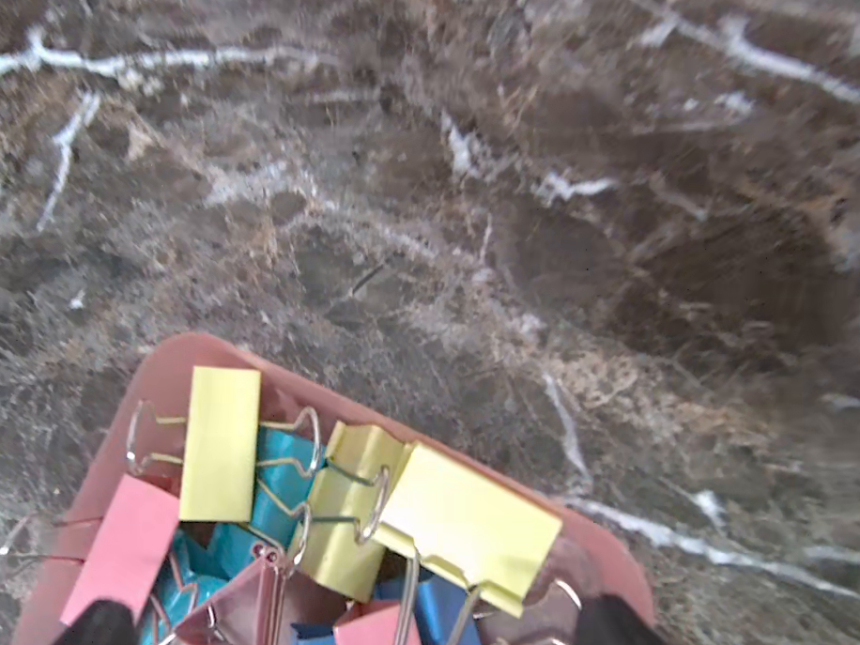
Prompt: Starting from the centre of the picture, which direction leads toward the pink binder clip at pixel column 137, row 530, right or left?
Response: left

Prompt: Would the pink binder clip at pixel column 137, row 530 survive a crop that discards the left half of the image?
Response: no

